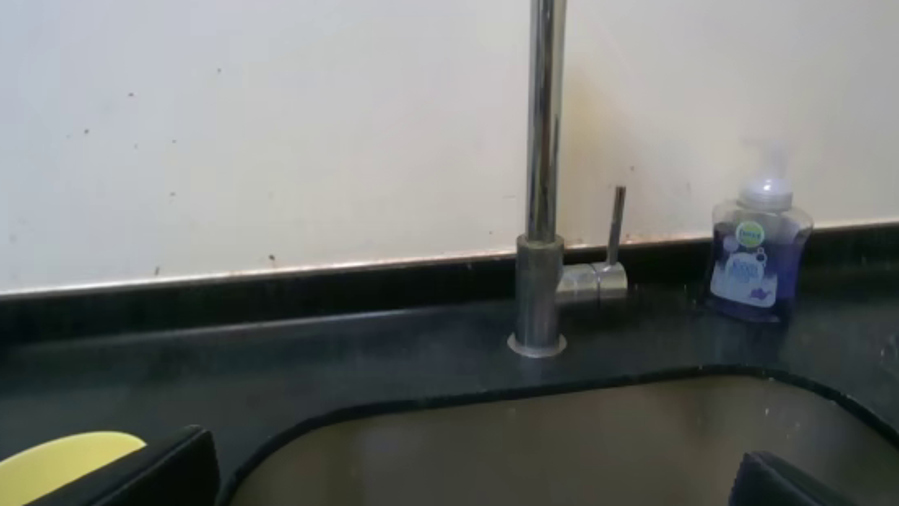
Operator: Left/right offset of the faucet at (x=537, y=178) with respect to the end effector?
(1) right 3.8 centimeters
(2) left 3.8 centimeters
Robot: (1)
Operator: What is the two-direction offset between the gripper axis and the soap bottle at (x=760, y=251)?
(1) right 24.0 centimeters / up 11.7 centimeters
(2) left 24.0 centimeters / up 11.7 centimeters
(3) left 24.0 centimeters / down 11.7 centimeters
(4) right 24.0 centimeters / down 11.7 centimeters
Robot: (4)
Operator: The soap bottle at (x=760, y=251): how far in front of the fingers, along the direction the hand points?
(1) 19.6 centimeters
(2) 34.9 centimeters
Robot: (2)
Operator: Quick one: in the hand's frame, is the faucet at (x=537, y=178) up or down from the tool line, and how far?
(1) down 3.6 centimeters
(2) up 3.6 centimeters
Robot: (1)
